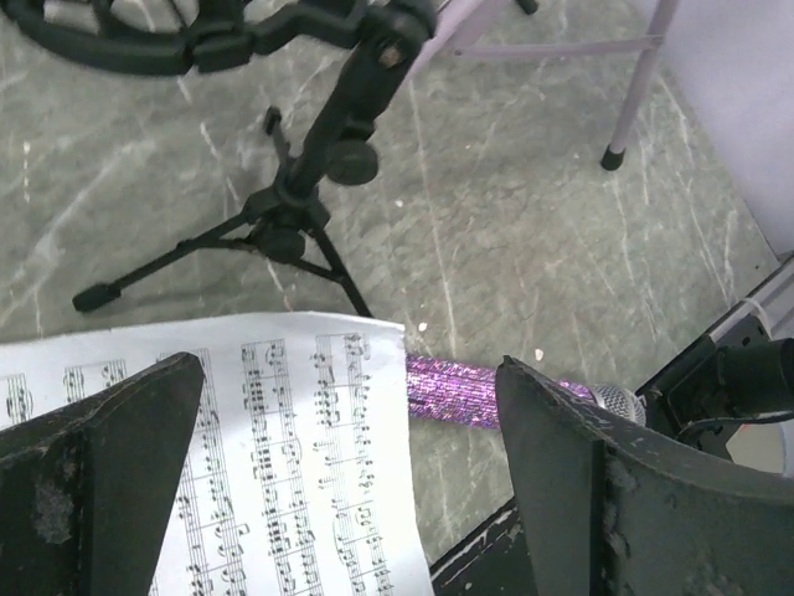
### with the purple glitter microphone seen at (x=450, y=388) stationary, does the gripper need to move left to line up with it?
no

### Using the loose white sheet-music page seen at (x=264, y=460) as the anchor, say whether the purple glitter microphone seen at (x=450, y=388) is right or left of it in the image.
right

